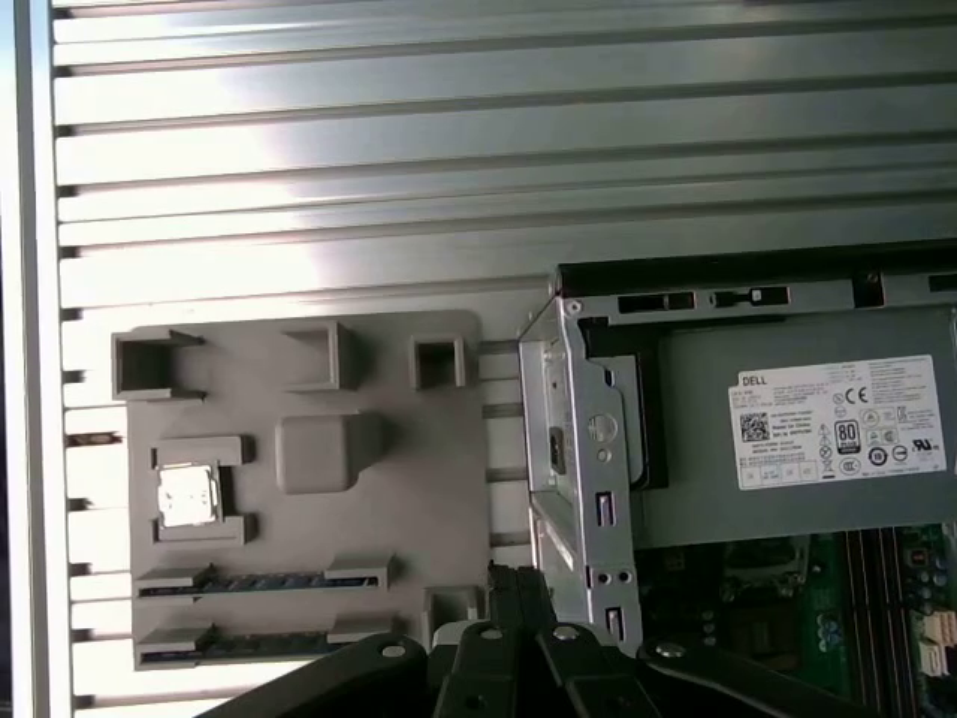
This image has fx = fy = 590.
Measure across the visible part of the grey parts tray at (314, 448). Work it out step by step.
True span ≈ 21.5 cm
Opposite edges: (131, 498), (483, 473)
Span in pixels = √((483 - 131)² + (498 - 473)²) = 353 px
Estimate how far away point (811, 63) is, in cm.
38.8
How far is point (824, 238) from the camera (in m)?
0.381
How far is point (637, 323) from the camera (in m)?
0.205
